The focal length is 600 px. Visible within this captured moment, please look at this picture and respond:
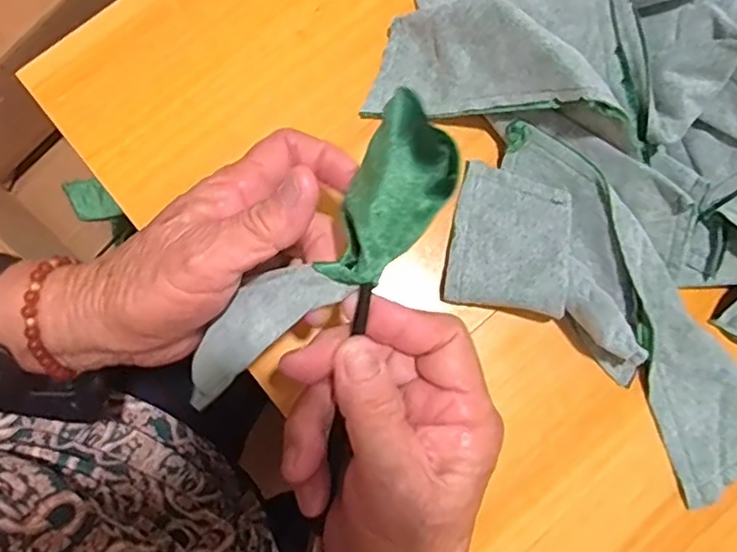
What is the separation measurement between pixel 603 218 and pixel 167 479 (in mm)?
304

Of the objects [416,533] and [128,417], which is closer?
[416,533]

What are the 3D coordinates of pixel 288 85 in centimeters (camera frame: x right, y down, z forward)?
(-5.0, -11.8, 36.5)

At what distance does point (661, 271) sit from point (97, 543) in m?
0.320

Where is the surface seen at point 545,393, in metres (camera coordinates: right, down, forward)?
(0.100, 0.067, 0.354)

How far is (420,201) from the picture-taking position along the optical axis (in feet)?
0.758

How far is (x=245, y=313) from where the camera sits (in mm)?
269

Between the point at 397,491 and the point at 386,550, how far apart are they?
0.023m

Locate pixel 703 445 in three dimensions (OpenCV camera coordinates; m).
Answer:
(0.183, 0.093, 0.347)

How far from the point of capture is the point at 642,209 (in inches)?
13.06

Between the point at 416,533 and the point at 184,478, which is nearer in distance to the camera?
the point at 416,533

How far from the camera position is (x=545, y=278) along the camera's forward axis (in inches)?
12.84

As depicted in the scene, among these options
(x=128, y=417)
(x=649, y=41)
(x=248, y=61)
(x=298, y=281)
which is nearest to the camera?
(x=298, y=281)

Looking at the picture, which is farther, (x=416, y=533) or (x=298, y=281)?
(x=298, y=281)

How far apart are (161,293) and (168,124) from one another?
0.533 feet

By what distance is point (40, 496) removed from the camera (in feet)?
0.930

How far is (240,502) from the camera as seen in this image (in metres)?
0.419

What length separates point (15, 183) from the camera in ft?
2.772

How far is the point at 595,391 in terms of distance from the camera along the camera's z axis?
0.353 metres

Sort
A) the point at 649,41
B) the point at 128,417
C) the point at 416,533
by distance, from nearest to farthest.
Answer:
the point at 416,533 < the point at 649,41 < the point at 128,417

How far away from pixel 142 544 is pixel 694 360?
12.29 inches

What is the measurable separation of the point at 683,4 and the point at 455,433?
255 millimetres

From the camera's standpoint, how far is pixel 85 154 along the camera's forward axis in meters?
0.350
